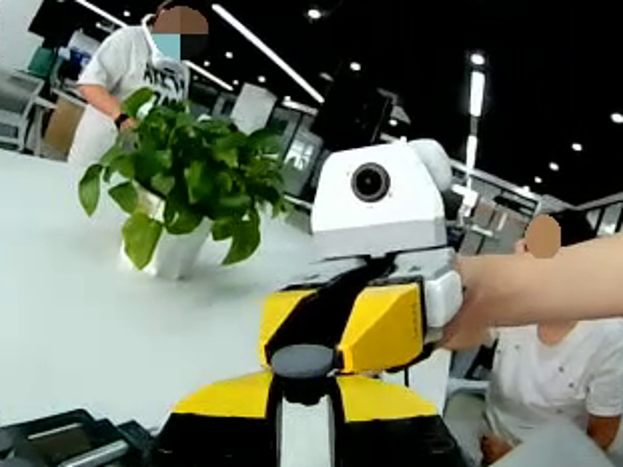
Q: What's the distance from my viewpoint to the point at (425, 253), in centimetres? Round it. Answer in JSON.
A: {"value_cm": 22}
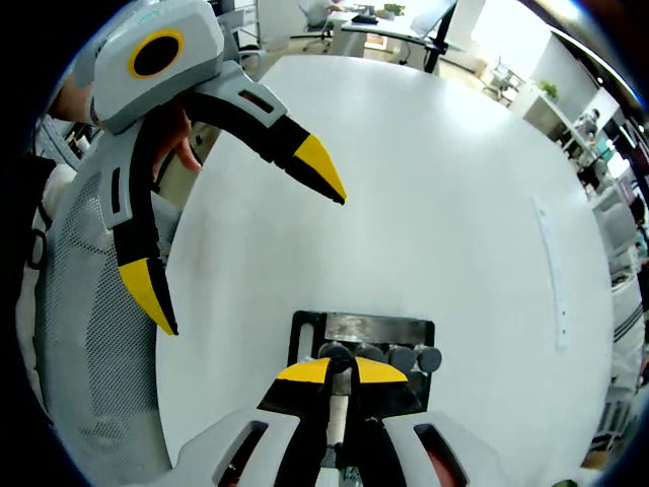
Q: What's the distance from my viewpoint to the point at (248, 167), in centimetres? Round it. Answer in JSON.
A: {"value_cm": 25}
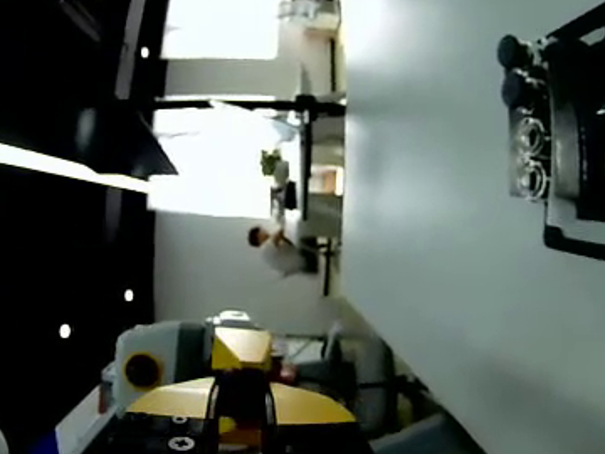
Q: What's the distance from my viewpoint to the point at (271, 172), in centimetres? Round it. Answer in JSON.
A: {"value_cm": 384}
